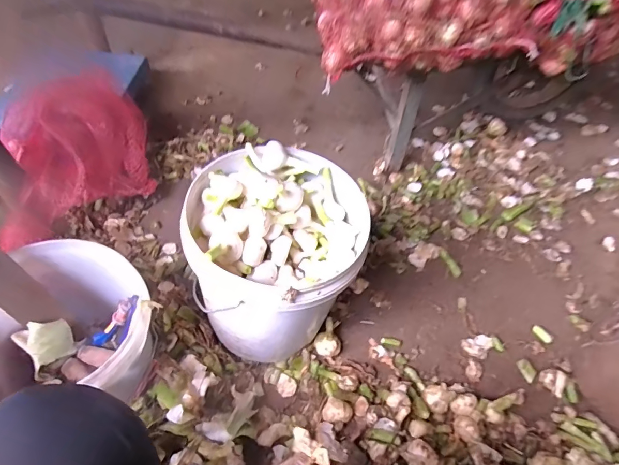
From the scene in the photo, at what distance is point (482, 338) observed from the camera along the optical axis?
2.635 feet

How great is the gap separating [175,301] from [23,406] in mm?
384

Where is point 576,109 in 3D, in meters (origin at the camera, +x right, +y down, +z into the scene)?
(0.912, -0.422, 1.359)

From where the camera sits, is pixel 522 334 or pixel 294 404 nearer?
pixel 294 404

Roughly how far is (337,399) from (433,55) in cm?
65.3

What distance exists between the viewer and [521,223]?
100.1 cm

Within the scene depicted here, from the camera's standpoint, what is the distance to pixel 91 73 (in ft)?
2.988

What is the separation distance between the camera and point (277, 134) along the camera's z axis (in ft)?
3.787

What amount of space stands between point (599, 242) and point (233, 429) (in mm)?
961

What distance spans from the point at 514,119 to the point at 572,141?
187 millimetres

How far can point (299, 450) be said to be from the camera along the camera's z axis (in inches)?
13.95

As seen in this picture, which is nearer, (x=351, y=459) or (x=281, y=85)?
(x=351, y=459)

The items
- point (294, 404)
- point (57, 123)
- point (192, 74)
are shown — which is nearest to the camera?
point (294, 404)

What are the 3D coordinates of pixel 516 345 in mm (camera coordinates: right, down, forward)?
(415, 225, 796)

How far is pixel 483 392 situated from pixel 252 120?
2.986ft

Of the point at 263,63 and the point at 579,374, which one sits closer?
the point at 579,374

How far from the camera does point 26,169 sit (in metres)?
0.774

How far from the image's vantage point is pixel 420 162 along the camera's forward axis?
1.124m

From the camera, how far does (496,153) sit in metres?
1.156

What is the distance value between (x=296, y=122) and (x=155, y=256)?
1.896 ft

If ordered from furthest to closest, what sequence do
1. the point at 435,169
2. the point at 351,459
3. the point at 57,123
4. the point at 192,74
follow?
the point at 192,74
the point at 435,169
the point at 57,123
the point at 351,459

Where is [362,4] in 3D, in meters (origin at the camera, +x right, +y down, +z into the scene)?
(0.096, -0.413, 0.721)

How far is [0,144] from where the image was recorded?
77.2 centimetres
